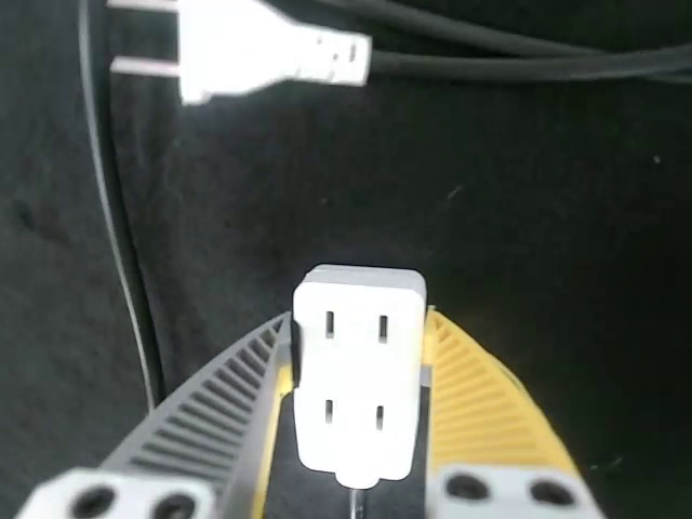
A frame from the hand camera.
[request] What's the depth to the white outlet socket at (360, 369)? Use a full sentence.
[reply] The photo places the white outlet socket at (360, 369) at a depth of 4.5 in.
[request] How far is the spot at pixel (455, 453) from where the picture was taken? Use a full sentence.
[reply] The photo places the spot at pixel (455, 453) at a depth of 3.4 in.
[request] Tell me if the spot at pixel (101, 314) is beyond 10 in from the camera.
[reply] no
